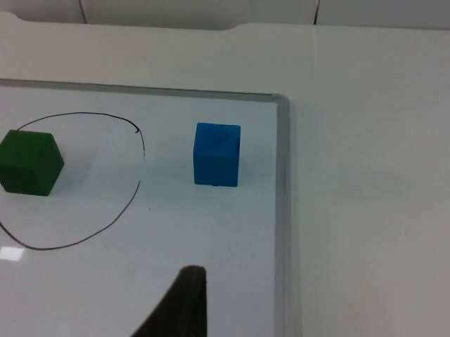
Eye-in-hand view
Along the image's horizontal, which way should someone push the blue cube at pixel (218, 140) to move it toward the green cube at pixel (31, 163), right or left?
Left.

Which piece, right or left, would the blue cube at pixel (218, 140) land in if the picture were sliced top to bottom at a point between the green cube at pixel (31, 163) and the blue cube at pixel (218, 140)?
Right.

